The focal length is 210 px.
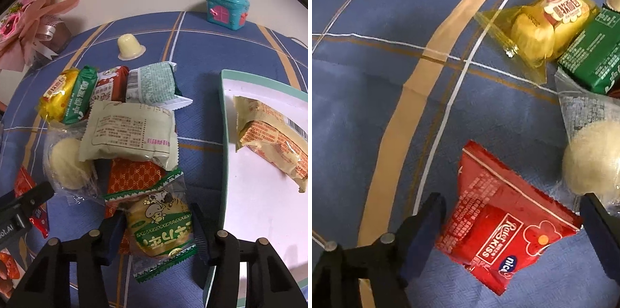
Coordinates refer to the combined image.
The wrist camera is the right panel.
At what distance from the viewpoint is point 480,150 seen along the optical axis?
0.109 m

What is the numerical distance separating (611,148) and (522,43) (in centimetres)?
9.5

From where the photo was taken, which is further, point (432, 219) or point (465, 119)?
point (465, 119)

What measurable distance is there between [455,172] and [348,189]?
0.331ft

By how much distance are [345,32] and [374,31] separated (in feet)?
0.177

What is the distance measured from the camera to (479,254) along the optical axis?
10.2 cm

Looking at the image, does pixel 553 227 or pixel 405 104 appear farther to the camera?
pixel 405 104

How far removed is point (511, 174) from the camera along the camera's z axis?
0.103 meters

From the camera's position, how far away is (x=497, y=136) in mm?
151

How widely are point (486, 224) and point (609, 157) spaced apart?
0.259ft

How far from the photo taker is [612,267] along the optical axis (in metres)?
0.058

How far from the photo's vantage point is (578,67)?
12.6 centimetres

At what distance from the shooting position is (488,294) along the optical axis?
0.437ft

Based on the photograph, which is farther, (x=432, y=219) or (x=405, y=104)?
(x=405, y=104)

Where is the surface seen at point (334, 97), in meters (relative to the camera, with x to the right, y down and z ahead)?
(-0.141, -0.054, 0.185)

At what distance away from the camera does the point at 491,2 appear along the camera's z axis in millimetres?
175

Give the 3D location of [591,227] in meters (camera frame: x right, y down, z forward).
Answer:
(0.057, 0.037, 0.084)
